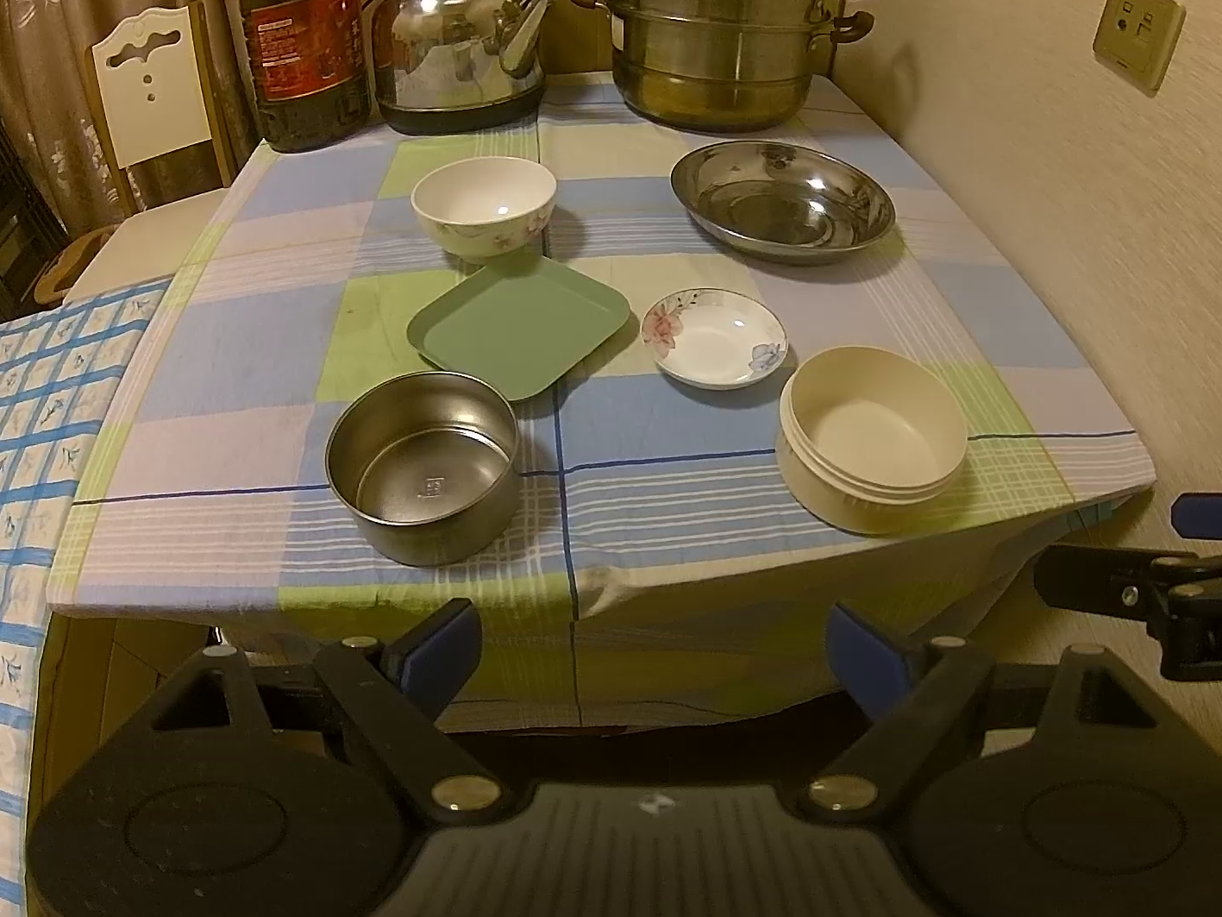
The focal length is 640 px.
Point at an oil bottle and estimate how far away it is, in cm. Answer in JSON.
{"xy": [300, 35], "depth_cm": 55.3}
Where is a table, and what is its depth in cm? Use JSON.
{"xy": [197, 561], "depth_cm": 33.0}
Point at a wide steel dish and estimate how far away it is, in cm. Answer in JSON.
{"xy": [781, 198], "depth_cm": 61.2}
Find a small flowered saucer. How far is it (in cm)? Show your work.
Pixel: (713, 336)
Edge pixels: (641, 330), (788, 349)
Size in the image = sqrt((788 - 641)^2 + (349 - 330)^2) = 148 px
True size ≈ 10.6 cm
Depth = focal length * true size / size in the image = 640 * 10.6 / 148 = 45.8 cm
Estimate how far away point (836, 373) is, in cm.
41.5
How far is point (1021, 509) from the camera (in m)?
0.389
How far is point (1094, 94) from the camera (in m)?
0.410
